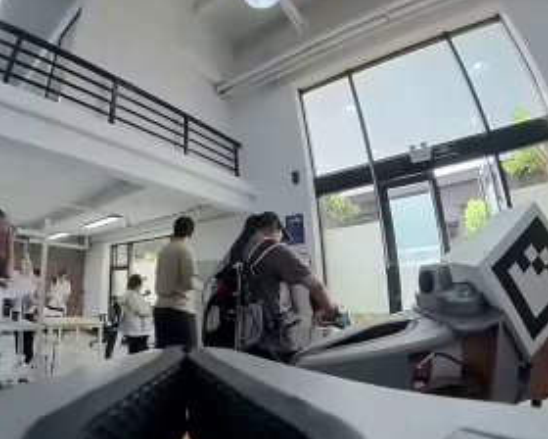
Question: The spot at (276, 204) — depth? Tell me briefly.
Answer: Maybe 4.82 m.

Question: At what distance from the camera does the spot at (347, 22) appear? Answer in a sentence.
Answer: The camera is 4.10 m from the spot at (347, 22).

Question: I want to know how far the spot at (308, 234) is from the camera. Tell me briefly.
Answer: 4.50 m or so.

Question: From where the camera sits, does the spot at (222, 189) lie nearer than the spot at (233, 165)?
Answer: Yes.

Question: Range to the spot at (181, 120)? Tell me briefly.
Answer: About 4.13 m from the camera.

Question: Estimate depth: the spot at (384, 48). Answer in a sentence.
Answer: That's 4.43 m.

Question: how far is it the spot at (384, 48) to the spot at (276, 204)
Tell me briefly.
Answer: Roughly 3.07 m in a straight line.

